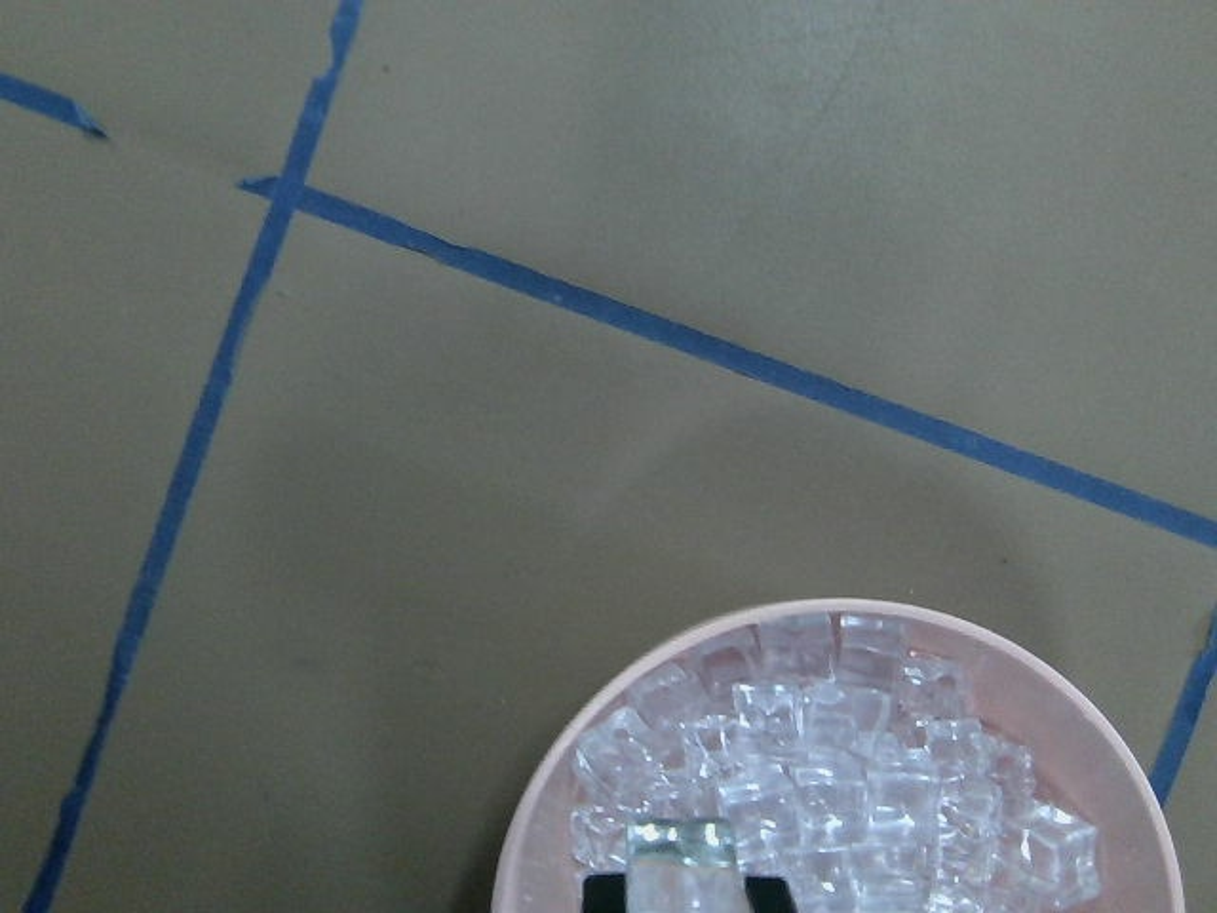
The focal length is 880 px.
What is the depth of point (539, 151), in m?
0.344
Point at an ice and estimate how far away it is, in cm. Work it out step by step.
Pixel: (795, 641)
Edges: (761, 646), (833, 646)
Size in pixels = 833 - 761 = 72 px
Actual size ~ 2.3 cm
Distance from the camera = focal length * actual size / size in pixels = 880 * 2.3 / 72 = 28.1 cm
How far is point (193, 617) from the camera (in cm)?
35.2
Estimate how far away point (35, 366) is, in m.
0.350
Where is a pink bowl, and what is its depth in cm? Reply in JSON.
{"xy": [1092, 775], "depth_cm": 27.2}
